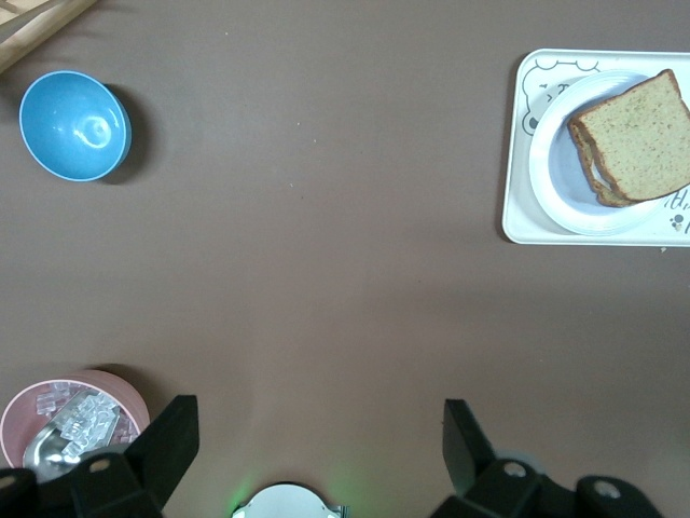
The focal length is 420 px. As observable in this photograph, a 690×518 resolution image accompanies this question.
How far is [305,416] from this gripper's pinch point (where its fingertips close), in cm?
55.2

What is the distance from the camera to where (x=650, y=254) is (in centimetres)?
63.4

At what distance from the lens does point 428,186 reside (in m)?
0.607

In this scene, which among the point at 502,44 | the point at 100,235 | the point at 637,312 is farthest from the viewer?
the point at 637,312

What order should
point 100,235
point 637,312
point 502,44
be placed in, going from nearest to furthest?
1. point 502,44
2. point 100,235
3. point 637,312

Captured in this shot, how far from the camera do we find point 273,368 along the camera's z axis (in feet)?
2.172

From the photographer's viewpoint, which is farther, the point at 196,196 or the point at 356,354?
the point at 356,354

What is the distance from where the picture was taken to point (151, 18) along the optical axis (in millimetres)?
552

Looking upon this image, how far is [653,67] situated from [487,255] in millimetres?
338

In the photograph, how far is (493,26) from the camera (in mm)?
562

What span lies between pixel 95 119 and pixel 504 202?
22.99 inches

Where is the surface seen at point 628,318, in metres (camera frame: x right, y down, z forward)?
(0.442, 0.087, 0.656)

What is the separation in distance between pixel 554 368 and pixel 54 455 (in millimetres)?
779

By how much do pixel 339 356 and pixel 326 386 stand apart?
56 millimetres

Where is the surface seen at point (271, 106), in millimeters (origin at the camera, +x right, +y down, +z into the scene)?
(-107, -219, 579)

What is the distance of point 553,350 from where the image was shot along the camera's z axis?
26.17 inches

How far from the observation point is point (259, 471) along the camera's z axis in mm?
701

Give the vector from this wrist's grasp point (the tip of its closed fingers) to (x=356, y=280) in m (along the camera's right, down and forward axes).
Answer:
(0.022, -0.038, 0.470)

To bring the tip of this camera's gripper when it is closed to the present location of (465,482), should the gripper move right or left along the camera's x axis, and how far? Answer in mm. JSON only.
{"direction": "right", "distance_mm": 45}

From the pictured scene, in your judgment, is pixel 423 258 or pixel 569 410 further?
pixel 569 410

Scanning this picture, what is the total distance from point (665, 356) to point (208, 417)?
74.8 centimetres

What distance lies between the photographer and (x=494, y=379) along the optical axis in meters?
0.674

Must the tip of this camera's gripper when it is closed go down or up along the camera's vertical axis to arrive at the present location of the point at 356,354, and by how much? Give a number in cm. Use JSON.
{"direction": "down", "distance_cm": 8.1}

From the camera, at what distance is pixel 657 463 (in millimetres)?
714

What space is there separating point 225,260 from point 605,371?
630mm

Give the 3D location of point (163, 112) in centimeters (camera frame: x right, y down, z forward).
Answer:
(-25.7, -21.0, 57.7)

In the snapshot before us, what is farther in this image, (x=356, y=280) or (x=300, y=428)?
(x=300, y=428)
